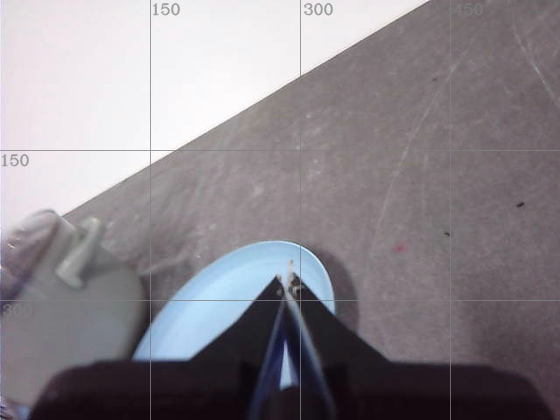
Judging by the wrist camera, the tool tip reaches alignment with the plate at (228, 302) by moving down.
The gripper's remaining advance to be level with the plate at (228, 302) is 20.2 cm.
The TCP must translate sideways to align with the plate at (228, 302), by 5.5 cm to the left.
